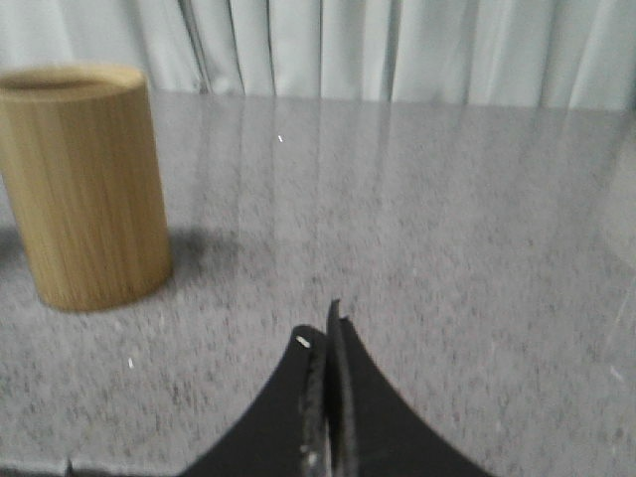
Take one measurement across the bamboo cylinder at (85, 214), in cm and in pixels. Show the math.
Real size ~ 14.4 cm
Edges: (65, 67), (99, 309)
Size in the image = sqrt((99 - 65)**2 + (309 - 67)**2) = 244 px
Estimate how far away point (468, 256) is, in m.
0.35
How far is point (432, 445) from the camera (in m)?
0.07
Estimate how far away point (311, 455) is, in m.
0.07
